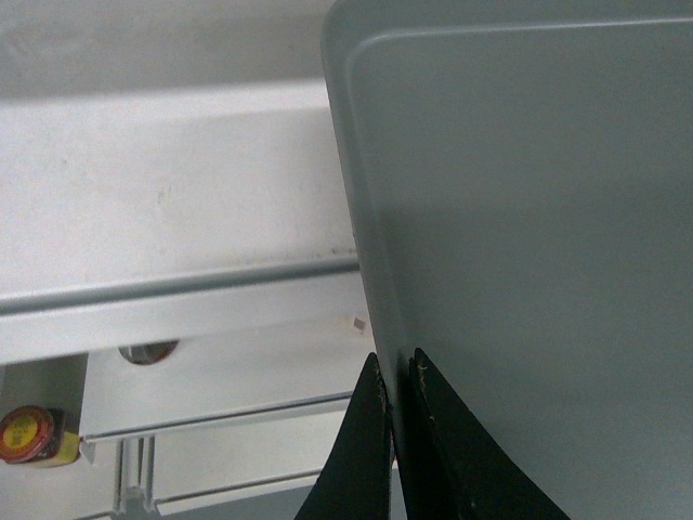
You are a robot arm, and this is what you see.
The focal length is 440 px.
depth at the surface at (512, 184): 13.0 cm
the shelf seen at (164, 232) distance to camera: 21.8 cm
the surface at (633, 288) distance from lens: 11.8 cm
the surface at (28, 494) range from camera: 63.1 cm
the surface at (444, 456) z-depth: 7.0 cm
